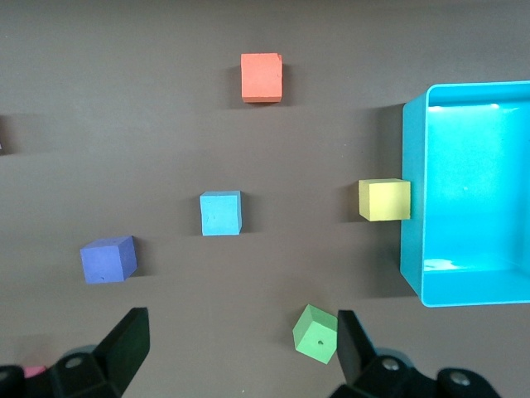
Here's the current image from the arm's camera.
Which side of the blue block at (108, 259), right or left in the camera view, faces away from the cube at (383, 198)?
left
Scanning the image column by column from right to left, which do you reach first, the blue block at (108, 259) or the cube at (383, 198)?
the cube
